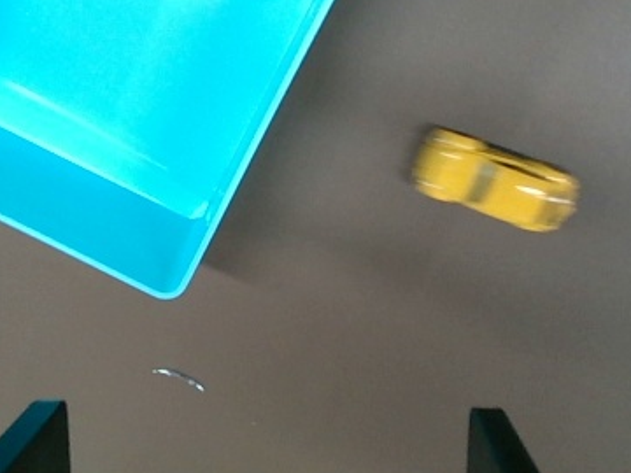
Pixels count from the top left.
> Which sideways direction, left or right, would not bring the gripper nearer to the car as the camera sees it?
Left
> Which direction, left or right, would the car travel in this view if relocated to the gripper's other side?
Left
